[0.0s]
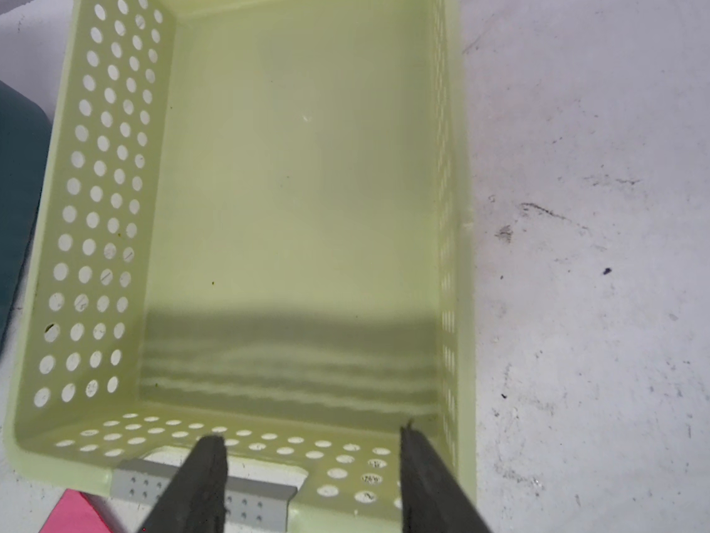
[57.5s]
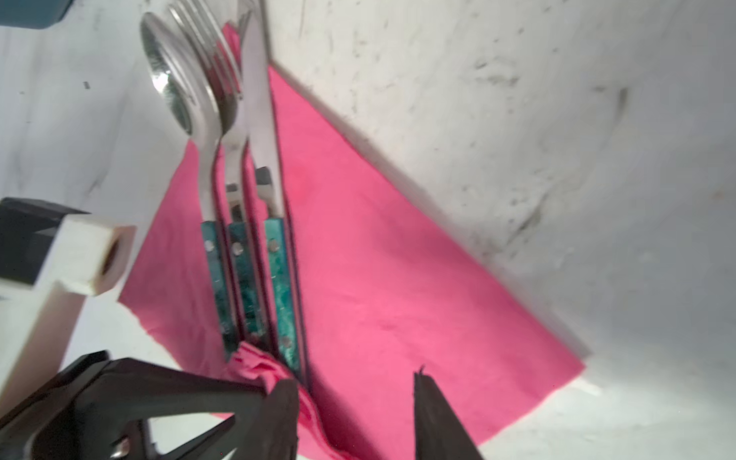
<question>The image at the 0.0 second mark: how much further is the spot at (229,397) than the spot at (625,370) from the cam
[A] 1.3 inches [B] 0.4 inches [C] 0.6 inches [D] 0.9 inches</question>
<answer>A</answer>
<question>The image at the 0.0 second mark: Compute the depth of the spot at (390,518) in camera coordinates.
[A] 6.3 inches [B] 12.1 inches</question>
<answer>A</answer>
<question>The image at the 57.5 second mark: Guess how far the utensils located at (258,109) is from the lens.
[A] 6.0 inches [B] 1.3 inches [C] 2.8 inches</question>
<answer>A</answer>
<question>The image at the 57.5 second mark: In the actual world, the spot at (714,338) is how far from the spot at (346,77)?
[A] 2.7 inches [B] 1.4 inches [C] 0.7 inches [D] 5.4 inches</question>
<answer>D</answer>
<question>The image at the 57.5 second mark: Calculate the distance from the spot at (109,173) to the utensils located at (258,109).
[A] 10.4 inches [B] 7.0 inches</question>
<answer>B</answer>
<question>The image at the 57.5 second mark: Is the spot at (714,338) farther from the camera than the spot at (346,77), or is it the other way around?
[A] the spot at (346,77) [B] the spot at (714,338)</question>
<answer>A</answer>
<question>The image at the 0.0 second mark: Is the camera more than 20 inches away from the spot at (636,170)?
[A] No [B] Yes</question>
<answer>A</answer>
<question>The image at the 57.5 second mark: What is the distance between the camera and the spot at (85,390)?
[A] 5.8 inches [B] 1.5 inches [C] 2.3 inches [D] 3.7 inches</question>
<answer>A</answer>
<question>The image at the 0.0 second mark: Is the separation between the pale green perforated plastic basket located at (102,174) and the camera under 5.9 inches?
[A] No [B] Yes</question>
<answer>A</answer>
